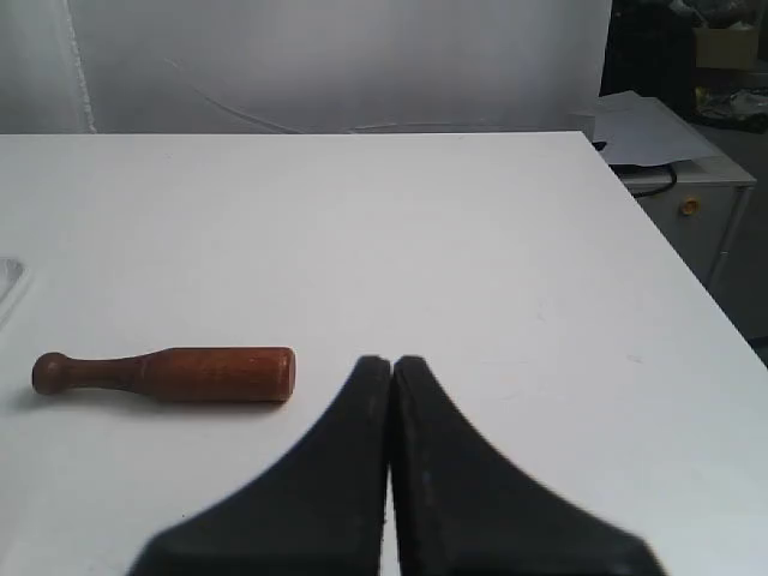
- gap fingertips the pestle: 251 mm
